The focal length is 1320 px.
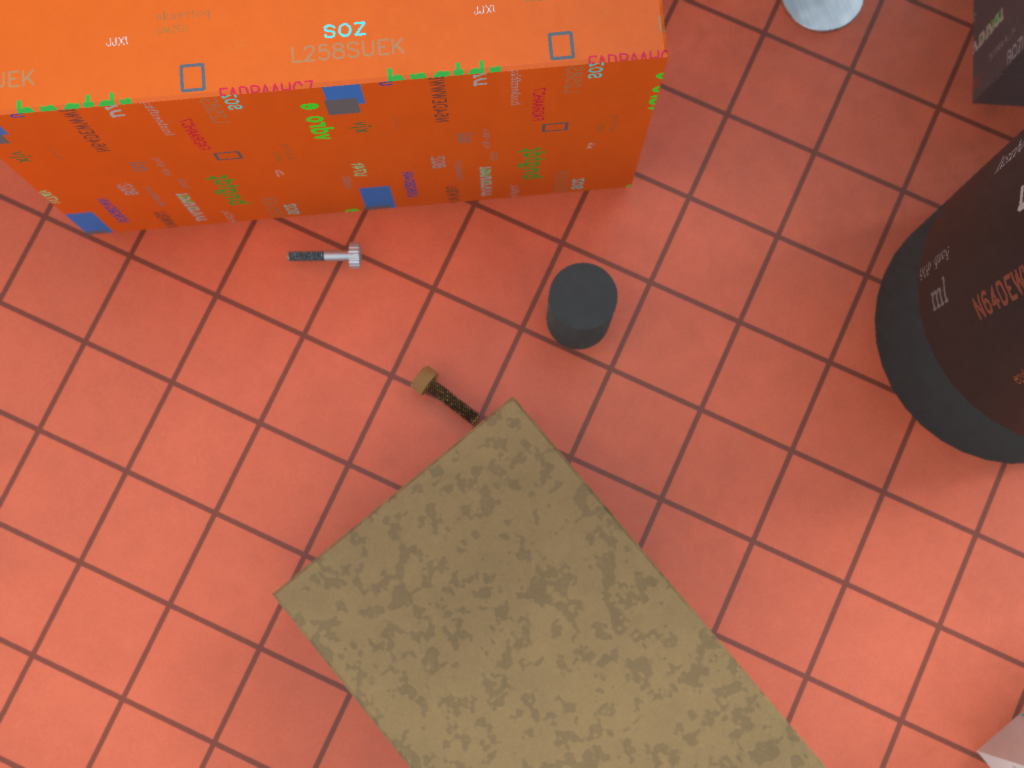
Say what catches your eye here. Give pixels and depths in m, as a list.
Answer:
- cap [581, 305]: 0.341 m

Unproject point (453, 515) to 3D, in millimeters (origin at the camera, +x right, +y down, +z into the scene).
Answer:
(-14, 32, 324)

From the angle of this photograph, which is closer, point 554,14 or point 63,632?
point 554,14

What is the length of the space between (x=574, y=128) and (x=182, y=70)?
9.5 cm

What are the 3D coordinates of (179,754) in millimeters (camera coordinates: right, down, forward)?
(-88, 98, 349)

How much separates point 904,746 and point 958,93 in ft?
0.601

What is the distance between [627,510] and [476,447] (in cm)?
5.5

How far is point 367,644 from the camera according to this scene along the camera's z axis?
1.046 ft

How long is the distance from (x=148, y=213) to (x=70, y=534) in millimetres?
90

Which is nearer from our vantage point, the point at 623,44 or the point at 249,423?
the point at 623,44

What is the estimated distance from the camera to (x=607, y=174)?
0.361 metres

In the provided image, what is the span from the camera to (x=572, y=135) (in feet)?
1.076

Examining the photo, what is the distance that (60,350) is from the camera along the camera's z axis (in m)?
0.367

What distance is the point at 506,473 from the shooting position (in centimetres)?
32.6

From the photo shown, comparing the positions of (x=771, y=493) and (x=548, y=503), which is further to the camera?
(x=771, y=493)

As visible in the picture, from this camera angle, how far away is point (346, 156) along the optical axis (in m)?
0.328

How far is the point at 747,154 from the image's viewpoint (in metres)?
0.376

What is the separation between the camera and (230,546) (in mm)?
358
